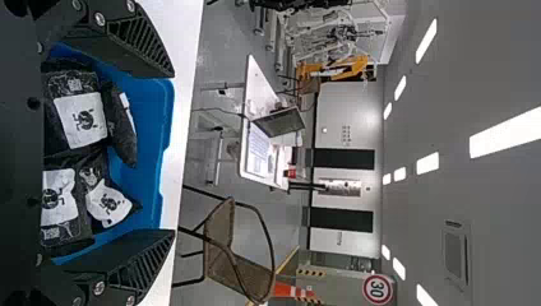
**What's the camera's distance to the spot at (311, 26)?
A: 8.46m
B: 5.03m**
B

**Is the spot at (216, 43) nearer the camera than the spot at (482, 23) is?
A: No
B: Yes**
B

**Need to know if the spot at (496, 83) is further from the camera than the spot at (277, 92).
A: Yes
B: No**
B

**In this image, which is closer: the spot at (266, 222) or the spot at (331, 139)?
A: the spot at (331, 139)
B: the spot at (266, 222)**
B

**how far away is the spot at (277, 92) from the spot at (266, 222)
A: 6.35m
B: 3.76m
C: 10.72m
D: 2.23m**
D

